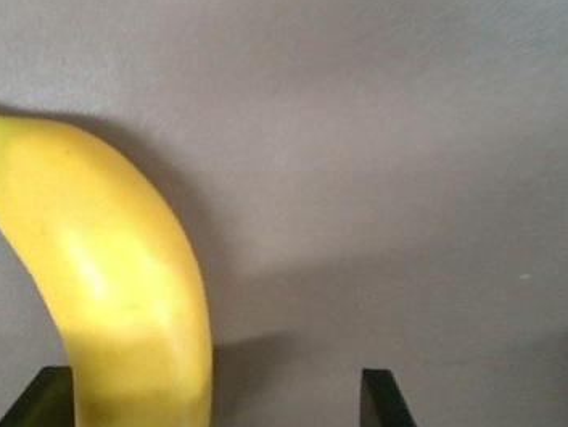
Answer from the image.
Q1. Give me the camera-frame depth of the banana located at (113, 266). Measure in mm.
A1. It's about 147 mm away.

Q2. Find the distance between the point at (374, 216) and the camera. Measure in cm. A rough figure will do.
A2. Looks like 18 cm.

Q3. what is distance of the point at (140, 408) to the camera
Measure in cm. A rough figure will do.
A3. 15 cm from the camera.

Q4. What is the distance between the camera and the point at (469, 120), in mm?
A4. Around 179 mm.

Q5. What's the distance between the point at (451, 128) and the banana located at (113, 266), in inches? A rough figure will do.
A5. Around 4 in.

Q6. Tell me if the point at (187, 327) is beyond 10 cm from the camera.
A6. yes

